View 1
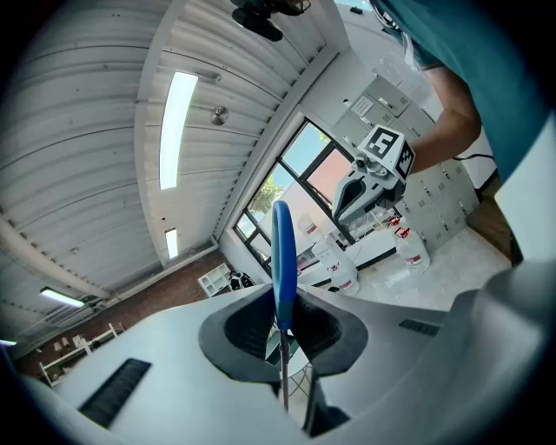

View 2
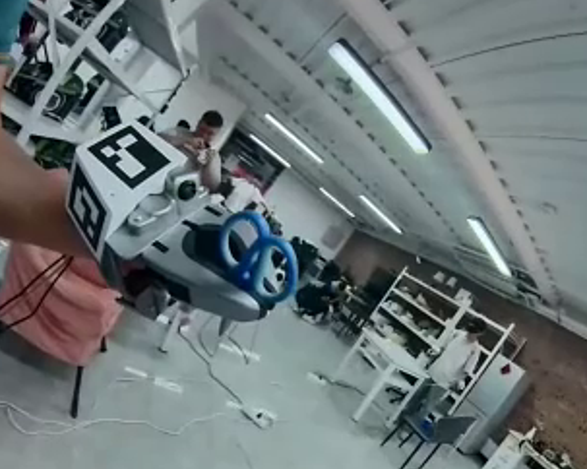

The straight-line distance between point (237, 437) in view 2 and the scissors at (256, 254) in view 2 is 211 cm.
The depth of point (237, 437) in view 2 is 183 cm.
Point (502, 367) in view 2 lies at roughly 320 cm from the camera.
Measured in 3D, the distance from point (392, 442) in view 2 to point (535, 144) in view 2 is 336 cm.
